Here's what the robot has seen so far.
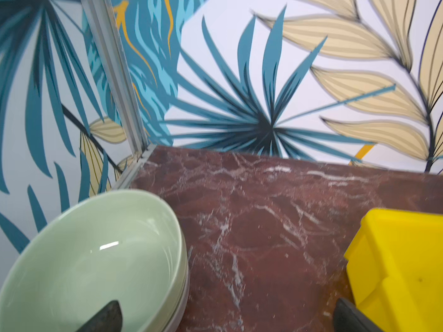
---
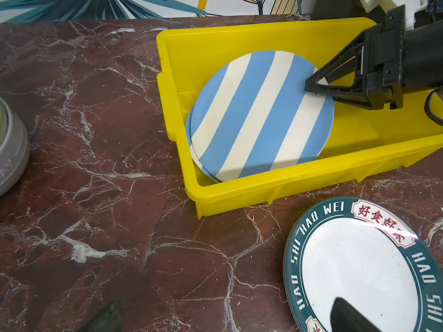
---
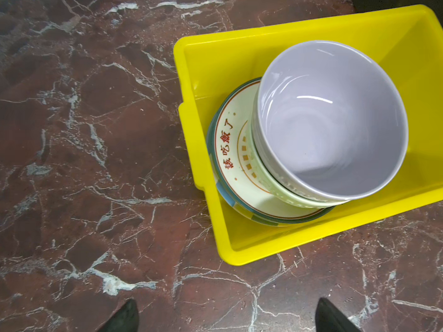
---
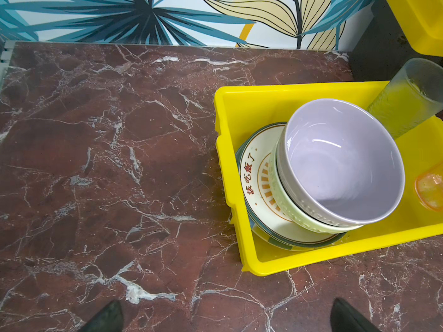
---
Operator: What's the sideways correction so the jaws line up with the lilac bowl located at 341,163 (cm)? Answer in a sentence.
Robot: The sideways correction needed to align the end effector with the lilac bowl located at 341,163 is 17.0 centimetres to the right.
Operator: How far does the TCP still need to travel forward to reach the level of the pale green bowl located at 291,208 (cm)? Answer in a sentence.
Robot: Along the gripper's pointing direction, the pale green bowl located at 291,208 lies ahead of the fingertips by 16.2 centimetres.
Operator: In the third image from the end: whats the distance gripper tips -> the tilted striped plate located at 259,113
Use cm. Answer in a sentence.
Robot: The gap from the gripper tips to the tilted striped plate located at 259,113 is around 26.1 centimetres.
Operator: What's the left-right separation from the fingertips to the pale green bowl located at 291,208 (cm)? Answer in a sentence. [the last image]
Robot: The side-to-side move that centers the gripper on the pale green bowl located at 291,208 is 8.2 centimetres to the right.
